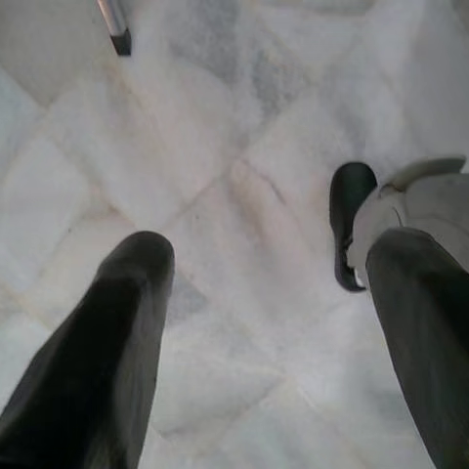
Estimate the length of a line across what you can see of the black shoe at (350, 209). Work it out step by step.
Actual span ≈ 18.5 cm
Edges: (342, 285), (356, 162)
Span in pixels = √((356 - 342)² + (285 - 162)²) = 124 px
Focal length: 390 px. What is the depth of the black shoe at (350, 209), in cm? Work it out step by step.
Distance from the camera = focal length × actual span / span in pixels = 390 × 18.5 / 124 = 58.2 cm
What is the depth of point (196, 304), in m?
0.64
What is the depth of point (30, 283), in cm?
67.1
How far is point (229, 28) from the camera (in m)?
0.57
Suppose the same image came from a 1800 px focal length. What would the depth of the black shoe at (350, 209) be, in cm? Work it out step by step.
Distance from the camera = focal length × actual span / span in pixels = 1800 × 18.5 / 124 = 268.5 cm
